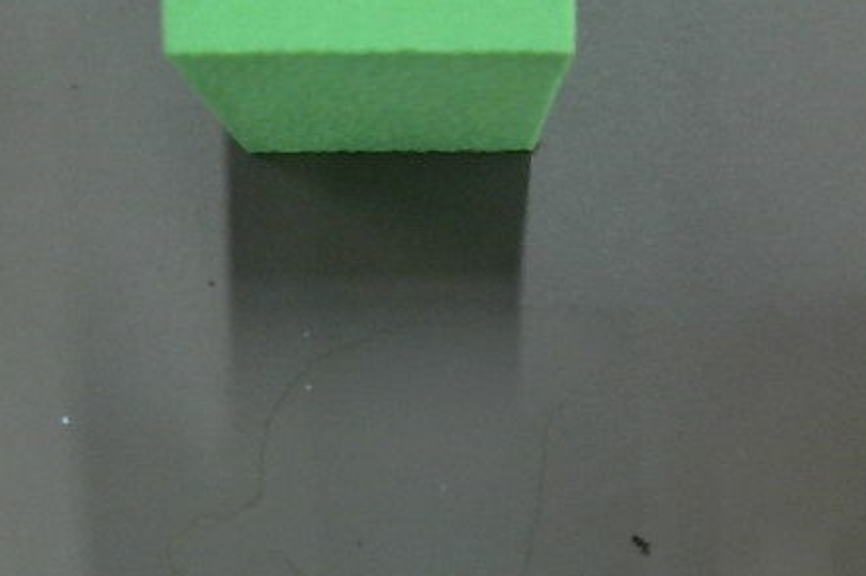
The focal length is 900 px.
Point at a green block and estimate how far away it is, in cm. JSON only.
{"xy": [365, 44], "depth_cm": 13.0}
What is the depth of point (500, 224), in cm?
19.2
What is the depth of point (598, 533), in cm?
19.6
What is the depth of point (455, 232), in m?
0.192
